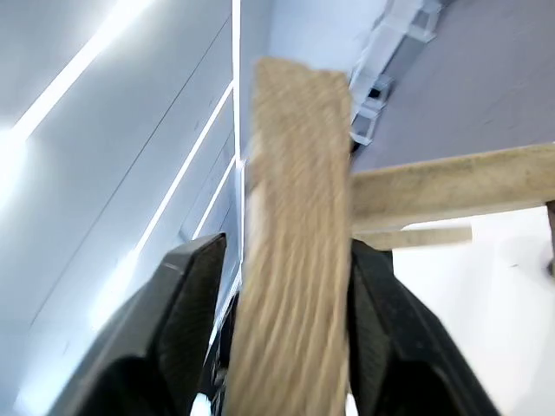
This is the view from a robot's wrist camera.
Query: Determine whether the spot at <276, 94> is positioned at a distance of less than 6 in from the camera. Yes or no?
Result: Yes
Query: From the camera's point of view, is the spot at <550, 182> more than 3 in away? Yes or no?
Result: Yes
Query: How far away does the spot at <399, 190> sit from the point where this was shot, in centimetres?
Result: ~10.5 cm
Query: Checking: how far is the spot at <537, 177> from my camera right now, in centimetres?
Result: ~10.4 cm
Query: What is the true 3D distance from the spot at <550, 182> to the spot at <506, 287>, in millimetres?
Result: ~221 mm
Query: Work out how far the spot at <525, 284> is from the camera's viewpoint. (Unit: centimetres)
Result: ~24.8 cm
